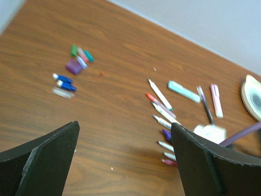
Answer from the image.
[request] I'm aiming for the teal pen @ [183, 91]: left or right from here? Use a full sentence.
[reply] The teal pen @ [183, 91] is positioned to the gripper's right.
[request] What is the depth gap between the gripper fingertips and the teal pen @ [183, 91], along the approach direction only? Use a full sentence.
[reply] The forward offset of the teal pen @ [183, 91] from the gripper's fingertips along the approach axis is 26.2 centimeters.
